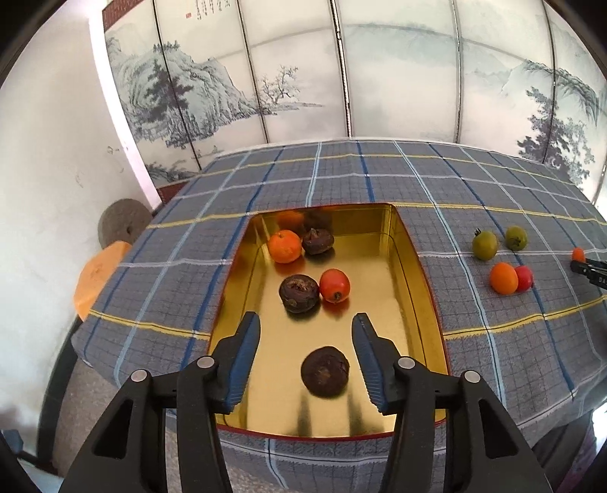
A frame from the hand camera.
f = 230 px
To get the stone disc out of the picture by the shortest sideways route, do I slide it right or left?
Answer: left
Would the red tomato located at <335, 285> lead if the red tomato located at <335, 285> and the stone disc got reeled in toward the camera together?
Answer: yes
After releasing the stone disc, which way in the camera image should the wrist move to get to the red tomato located at <335, 285>, left or right?
Answer: right
Suppose a depth sensor's output is colored so far things are bright and near things are dark. Which of the red tomato located at <335, 285> or the stone disc shows up darker?
Answer: the red tomato
